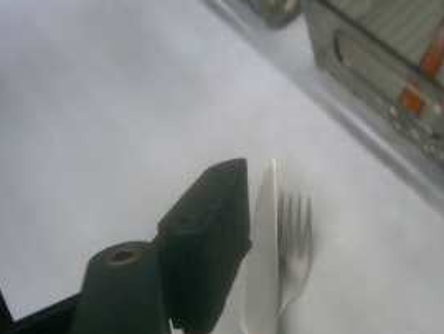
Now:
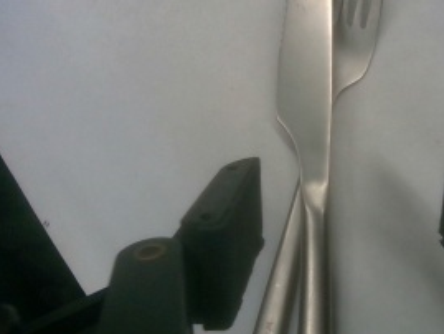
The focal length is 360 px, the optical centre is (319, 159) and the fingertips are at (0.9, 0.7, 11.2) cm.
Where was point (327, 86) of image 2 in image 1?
[274, 296]
